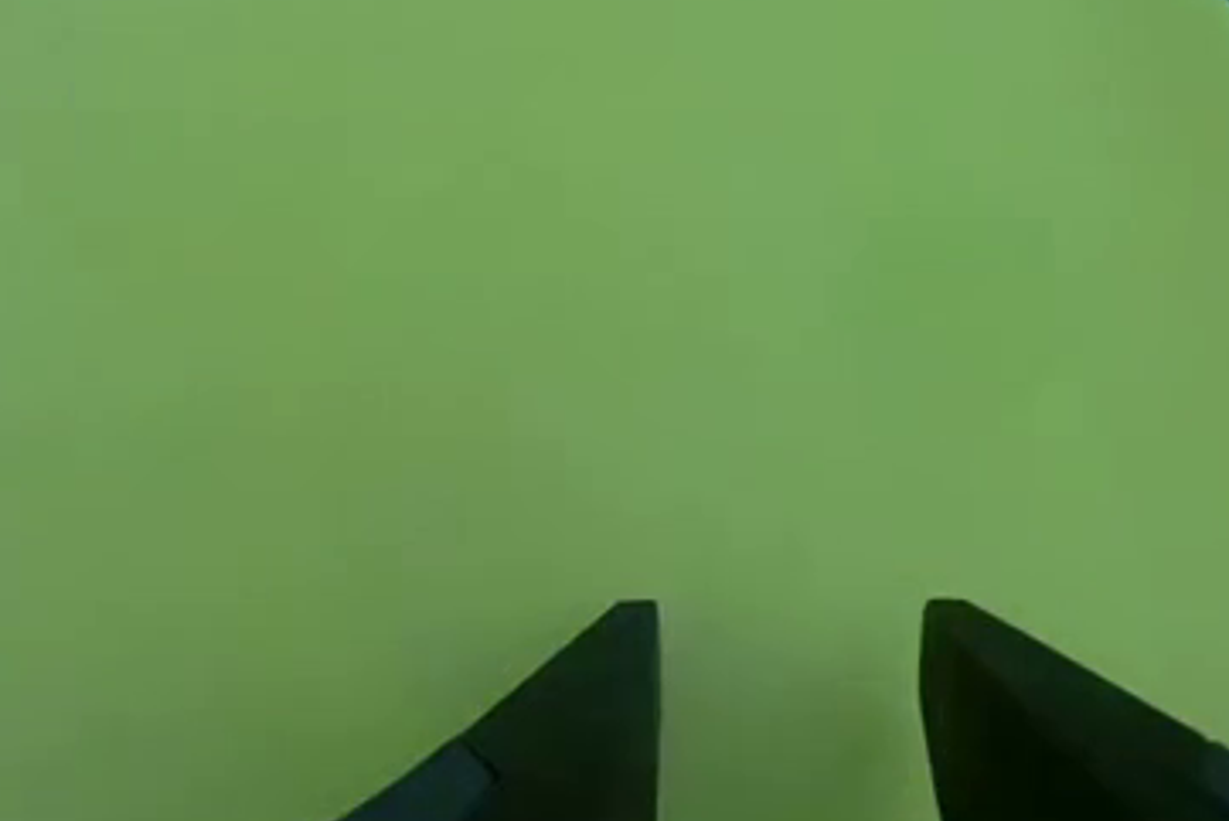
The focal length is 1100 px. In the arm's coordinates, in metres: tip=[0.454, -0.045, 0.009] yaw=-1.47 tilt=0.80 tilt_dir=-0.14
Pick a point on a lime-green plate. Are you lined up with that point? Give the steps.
Lime-green plate: at (359, 137)
Spot straight below the gripper: (748, 666)
Offset right in the picture ≈ -0.048 m
Offset up in the picture ≈ 0.060 m
Picture right, in the arm's axes = (cos(yaw), sin(yaw)) = (cos(-1.47), sin(-1.47)) = (0.101, -0.995)
Picture up, in the arm's axes = (-sin(yaw), cos(yaw)) = (0.995, 0.101)
Move = offset right × picture right + offset up × picture up = -0.048 × (0.101, -0.995) + 0.060 × (0.995, 0.101) = (0.055, 0.054) m
New position = tip + move = (0.454, -0.045) + (0.055, 0.054) = (0.509, 0.009) m
Length of the move = √(0.055² + 0.054²) = 0.077 m
Lined up (within 0.02 m)? 0.077 ≥ 0.02, so no
